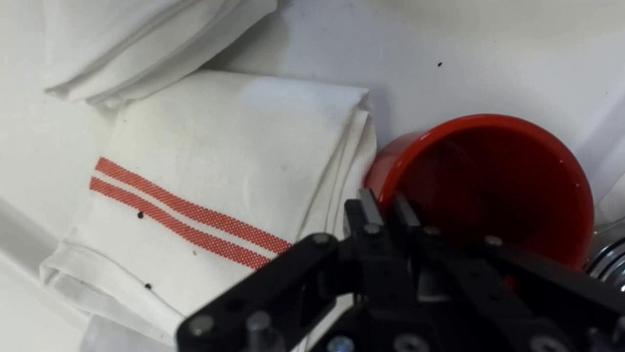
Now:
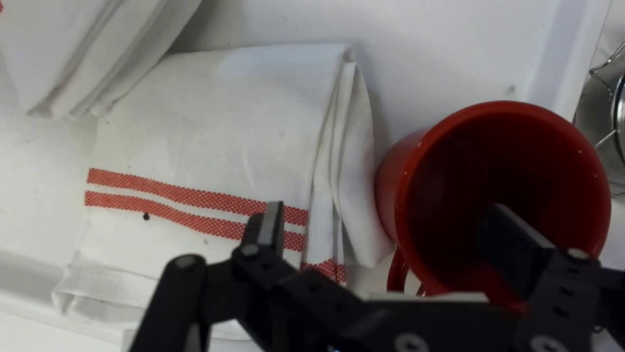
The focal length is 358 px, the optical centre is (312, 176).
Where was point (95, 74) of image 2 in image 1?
[120, 79]
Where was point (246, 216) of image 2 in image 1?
[236, 237]
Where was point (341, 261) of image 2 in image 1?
hidden
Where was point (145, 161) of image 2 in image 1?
[152, 164]
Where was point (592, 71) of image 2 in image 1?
hidden
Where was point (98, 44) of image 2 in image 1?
[128, 55]
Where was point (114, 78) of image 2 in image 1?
[138, 85]
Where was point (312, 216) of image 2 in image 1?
hidden
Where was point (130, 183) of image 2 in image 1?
[133, 180]
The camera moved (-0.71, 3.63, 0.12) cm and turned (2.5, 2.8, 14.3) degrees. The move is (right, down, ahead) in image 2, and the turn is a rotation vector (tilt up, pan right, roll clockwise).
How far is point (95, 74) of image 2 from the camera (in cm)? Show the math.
In image 1: (120, 79)
Lens distortion: small
Without the rotation = (120, 79) rotated by (-2.5, -2.8, -14.3) degrees = (82, 146)
Shift in y = 146 − 74 = 72 px
Pixels from centre = 146 − 176 = -30 px
Depth = (focal length × move down − pixels from centre × move ahead) ÷ shift = (358 × 3.63 − (-30) × 0.12) ÷ 72 = (1299.54 − (-3.6)) ÷ 72 = 1303.14 ÷ 72 = 18.1 cm
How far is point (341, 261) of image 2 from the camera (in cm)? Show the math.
In image 1: hidden, so can't triangulate
Depth ≈ 20.5 cm
